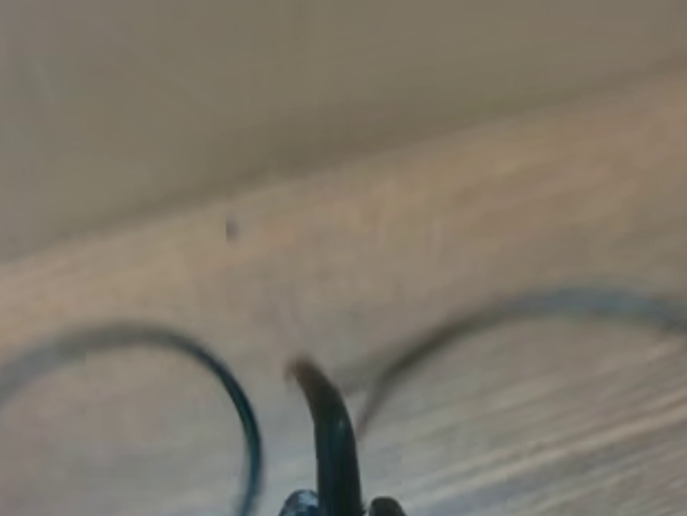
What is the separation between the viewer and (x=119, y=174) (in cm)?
32.0

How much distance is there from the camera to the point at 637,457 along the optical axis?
24.9cm

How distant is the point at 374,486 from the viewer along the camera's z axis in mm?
253

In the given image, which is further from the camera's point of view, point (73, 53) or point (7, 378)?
point (7, 378)

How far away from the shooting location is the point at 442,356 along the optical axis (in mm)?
281

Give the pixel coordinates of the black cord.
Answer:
(323,429)

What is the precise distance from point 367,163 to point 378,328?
0.301 ft

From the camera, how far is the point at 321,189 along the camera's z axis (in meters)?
0.338

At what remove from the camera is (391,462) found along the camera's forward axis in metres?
0.258

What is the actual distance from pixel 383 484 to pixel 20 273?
0.192 meters

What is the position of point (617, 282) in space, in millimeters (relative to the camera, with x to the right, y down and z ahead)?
(114, 10, 292)

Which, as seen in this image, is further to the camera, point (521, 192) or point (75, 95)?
point (521, 192)

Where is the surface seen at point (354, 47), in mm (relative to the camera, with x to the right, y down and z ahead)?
(5, -90, 307)

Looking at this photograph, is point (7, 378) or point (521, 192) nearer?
point (7, 378)

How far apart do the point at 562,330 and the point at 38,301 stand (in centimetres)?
22.5

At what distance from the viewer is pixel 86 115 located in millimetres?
292

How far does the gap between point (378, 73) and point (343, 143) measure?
41 millimetres

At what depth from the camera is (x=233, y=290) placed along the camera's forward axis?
0.310 m
